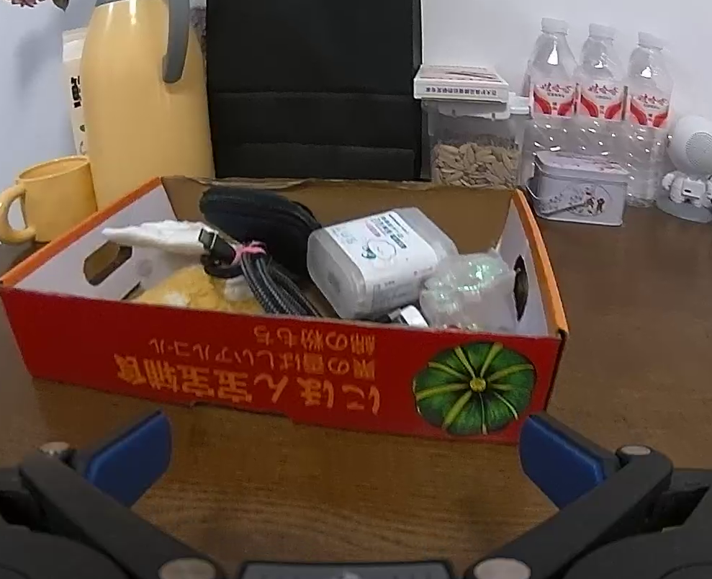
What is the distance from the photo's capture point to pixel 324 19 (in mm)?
542

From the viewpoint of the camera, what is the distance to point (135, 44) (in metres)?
0.452

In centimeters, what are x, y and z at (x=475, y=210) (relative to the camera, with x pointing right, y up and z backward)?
(10.0, 6.6, -43.6)

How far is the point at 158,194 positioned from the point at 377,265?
0.250m

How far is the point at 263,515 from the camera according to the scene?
0.747ft

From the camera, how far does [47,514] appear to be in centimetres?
6.9

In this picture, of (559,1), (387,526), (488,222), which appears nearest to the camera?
(387,526)

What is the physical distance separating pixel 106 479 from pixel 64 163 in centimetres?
59.7

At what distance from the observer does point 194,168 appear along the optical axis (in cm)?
53.7

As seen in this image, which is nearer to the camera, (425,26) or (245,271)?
(245,271)

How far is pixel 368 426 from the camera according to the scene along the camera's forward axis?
273mm

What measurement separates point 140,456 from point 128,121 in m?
0.461

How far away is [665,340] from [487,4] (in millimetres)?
469

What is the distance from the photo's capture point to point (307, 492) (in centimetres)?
24.0

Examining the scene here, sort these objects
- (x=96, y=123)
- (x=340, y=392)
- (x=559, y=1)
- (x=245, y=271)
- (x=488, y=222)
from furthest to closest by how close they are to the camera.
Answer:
(x=559, y=1)
(x=96, y=123)
(x=488, y=222)
(x=245, y=271)
(x=340, y=392)

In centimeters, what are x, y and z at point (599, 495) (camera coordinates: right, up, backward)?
(3.8, -3.2, -7.2)

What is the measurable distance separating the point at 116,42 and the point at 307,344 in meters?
0.396

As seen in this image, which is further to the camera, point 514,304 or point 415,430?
point 514,304

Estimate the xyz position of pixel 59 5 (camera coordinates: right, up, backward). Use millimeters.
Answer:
(-367, 353, -521)

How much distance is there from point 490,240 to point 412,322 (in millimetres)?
163

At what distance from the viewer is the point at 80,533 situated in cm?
6.2

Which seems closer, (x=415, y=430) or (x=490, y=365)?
(x=490, y=365)

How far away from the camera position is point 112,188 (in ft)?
1.690
